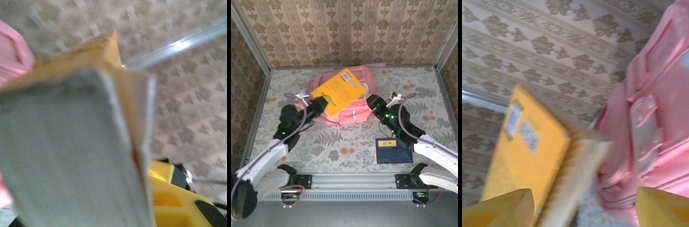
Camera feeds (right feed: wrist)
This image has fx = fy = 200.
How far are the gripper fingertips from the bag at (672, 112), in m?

0.187 m

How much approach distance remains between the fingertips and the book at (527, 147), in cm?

7.3 cm

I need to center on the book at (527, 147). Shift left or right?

left

